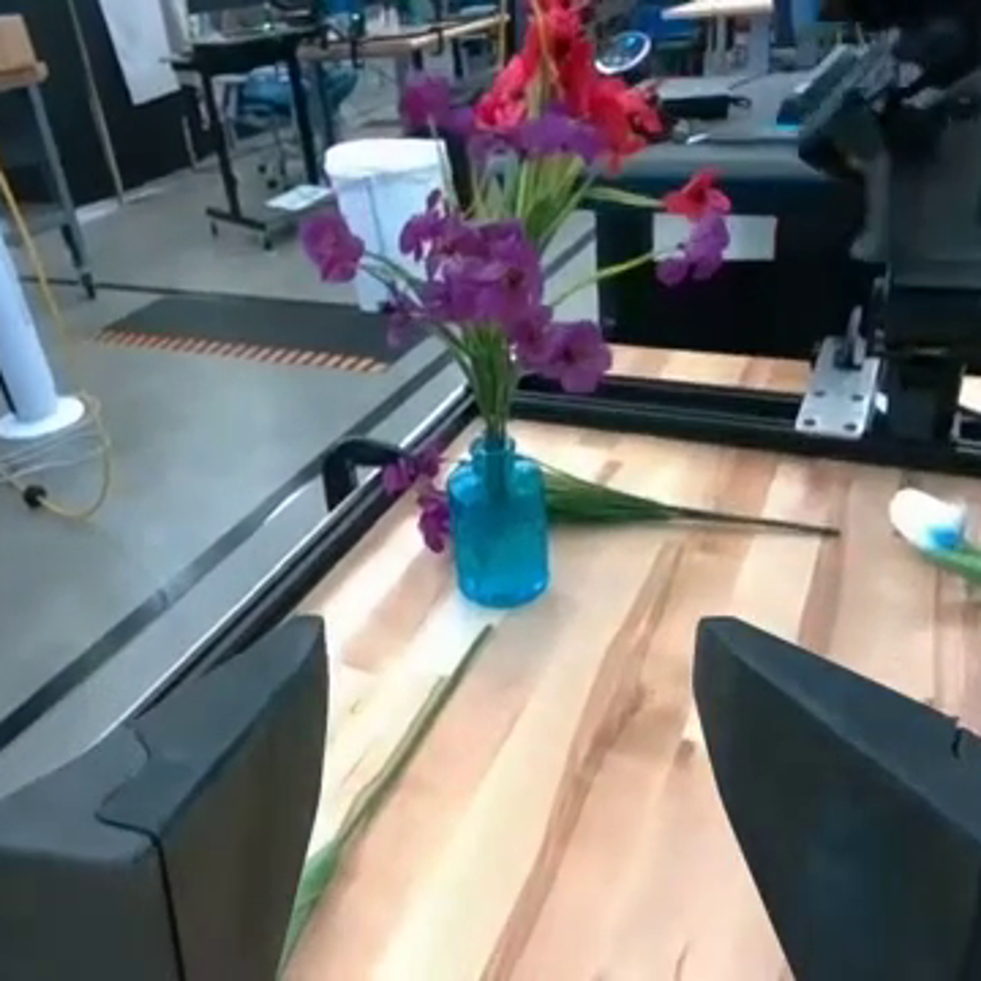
* **the blue vase seen at <497, 478> long side:** 11.5 cm
* **the blue vase seen at <497, 478> breadth:** 6.0 cm
* **the blue vase seen at <497, 478> z-depth:** 55.6 cm
